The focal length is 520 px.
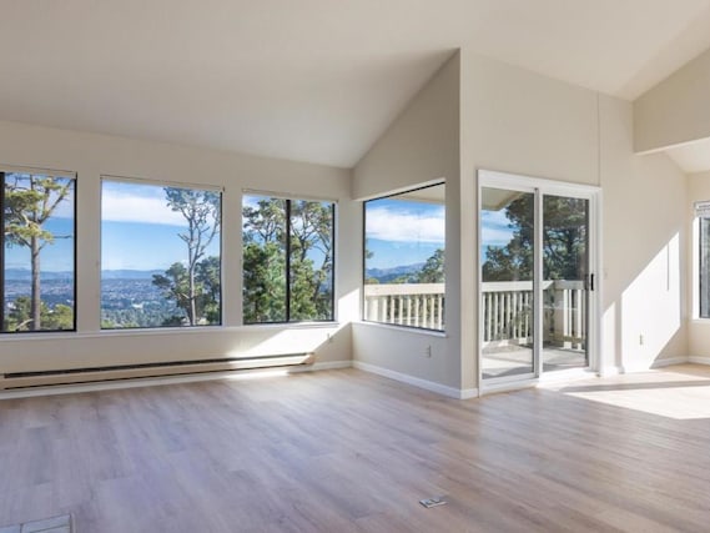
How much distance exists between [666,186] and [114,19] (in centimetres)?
626

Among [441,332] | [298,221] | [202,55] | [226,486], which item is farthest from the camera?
[298,221]

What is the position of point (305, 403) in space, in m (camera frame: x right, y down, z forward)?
(-0.44, 1.22, 4.62)

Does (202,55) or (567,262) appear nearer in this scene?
(202,55)

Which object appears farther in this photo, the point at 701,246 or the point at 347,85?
the point at 701,246

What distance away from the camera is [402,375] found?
218 inches

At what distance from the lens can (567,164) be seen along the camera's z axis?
5446mm

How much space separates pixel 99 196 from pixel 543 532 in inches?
193

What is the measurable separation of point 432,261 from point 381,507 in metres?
3.23

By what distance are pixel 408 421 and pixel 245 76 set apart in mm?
3280

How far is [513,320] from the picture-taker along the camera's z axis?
5152mm

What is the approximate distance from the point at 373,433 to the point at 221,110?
3.36 metres

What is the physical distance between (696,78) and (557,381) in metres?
3.53

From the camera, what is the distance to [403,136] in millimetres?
5550

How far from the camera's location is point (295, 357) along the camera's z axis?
605 centimetres

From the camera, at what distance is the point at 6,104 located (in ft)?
15.1

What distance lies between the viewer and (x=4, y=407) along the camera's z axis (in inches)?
180

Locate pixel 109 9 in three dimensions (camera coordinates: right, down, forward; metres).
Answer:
(-1.73, -1.81, 3.69)

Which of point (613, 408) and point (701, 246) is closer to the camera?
point (613, 408)

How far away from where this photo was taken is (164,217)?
5.66m

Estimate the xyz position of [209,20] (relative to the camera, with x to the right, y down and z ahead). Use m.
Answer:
(-1.10, -1.85, 3.92)

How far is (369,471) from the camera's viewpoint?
119 inches

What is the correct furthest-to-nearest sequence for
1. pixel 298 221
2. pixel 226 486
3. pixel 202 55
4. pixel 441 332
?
pixel 298 221
pixel 441 332
pixel 202 55
pixel 226 486
